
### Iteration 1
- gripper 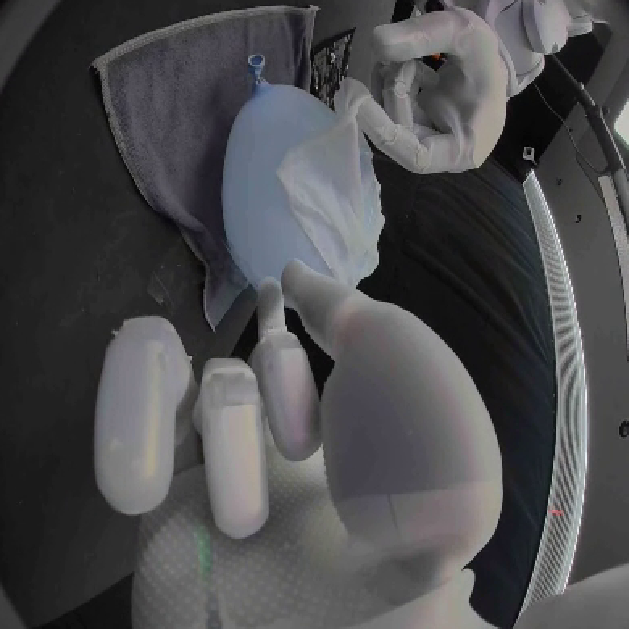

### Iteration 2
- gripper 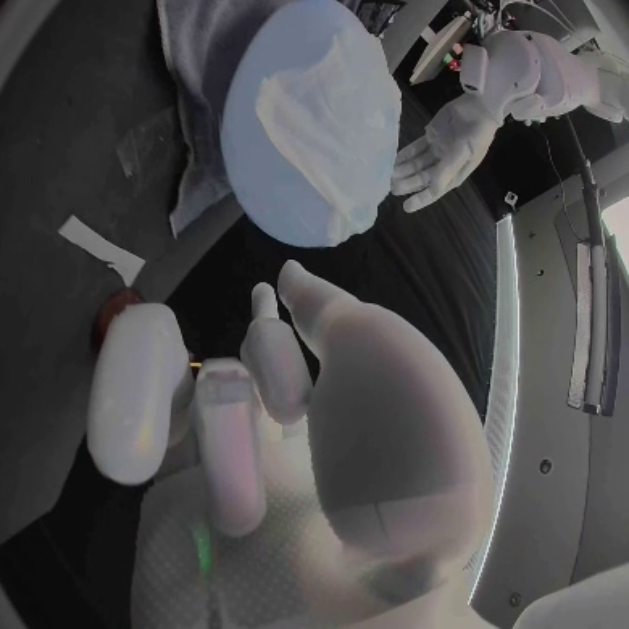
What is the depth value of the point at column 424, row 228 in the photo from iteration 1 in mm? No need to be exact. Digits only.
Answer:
1051
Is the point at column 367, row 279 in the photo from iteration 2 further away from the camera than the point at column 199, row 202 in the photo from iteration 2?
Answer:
yes
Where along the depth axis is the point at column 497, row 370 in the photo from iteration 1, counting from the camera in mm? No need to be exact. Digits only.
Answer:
832
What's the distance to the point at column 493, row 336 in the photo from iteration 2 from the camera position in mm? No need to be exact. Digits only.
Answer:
1437
